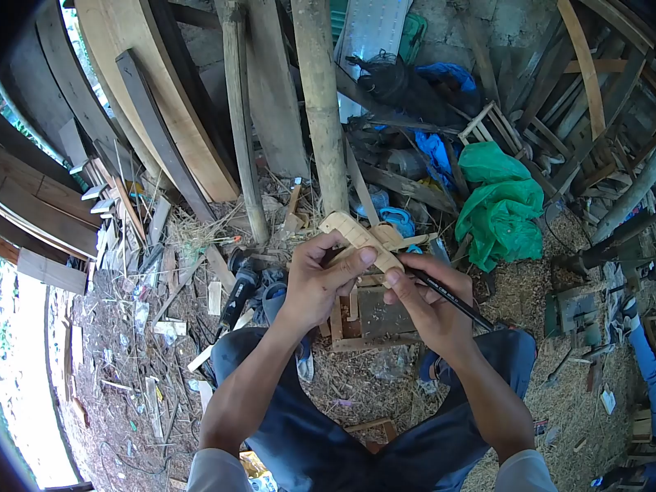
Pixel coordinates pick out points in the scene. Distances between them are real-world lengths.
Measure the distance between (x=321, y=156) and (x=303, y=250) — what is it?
1.541 feet

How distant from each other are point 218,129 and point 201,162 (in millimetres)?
187

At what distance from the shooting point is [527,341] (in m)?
0.278

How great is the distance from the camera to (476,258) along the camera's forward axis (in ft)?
2.194

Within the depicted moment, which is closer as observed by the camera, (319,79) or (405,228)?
(319,79)

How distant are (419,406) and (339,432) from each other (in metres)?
0.433

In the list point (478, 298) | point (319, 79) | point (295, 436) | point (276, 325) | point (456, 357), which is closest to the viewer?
point (456, 357)

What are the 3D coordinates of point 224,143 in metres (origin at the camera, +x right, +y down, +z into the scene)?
(-0.434, -0.425, 0.925)

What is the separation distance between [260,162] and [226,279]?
0.496 metres

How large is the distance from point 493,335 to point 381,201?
1.945 feet

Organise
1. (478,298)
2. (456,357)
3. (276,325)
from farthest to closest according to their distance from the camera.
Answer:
1. (478,298)
2. (276,325)
3. (456,357)

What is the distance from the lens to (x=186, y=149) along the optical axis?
74.6 centimetres

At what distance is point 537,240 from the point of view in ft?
2.039

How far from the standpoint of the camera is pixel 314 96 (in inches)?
20.56

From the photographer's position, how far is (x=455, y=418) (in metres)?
0.298

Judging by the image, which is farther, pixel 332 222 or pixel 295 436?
pixel 295 436

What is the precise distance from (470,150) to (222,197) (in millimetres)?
954

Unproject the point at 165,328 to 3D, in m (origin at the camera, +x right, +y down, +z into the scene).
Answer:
(-0.682, 0.334, 0.852)

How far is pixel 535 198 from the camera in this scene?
0.594 m

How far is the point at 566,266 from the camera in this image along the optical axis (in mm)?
603

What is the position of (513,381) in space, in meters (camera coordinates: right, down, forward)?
(0.272, 0.201, 0.259)

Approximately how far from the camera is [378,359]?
2.466 feet
